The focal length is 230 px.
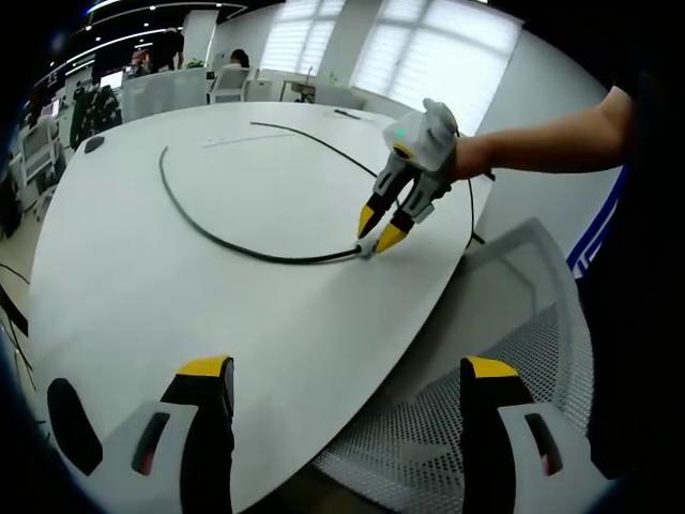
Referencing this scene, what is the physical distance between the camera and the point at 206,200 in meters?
0.29

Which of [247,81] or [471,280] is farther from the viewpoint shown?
[247,81]

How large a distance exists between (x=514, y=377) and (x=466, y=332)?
20.9 cm

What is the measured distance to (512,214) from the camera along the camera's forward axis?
188.8cm

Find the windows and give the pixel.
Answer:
(428, 53)

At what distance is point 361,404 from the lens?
173 mm

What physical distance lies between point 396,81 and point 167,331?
120.95 inches

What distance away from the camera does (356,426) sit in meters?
0.16

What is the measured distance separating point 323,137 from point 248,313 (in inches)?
25.57

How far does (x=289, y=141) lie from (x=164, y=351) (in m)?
0.59

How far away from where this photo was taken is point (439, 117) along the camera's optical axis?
0.587ft

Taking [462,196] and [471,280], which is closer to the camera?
[471,280]

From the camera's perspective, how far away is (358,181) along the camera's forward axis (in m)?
0.48

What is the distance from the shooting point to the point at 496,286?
0.978 ft

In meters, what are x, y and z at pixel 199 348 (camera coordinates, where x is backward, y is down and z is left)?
(-0.160, 0.080, 0.131)

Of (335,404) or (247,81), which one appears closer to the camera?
(335,404)

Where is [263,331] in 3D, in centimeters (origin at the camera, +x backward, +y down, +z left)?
(-19.6, 6.8, 7.8)

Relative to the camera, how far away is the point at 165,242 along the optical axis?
218mm
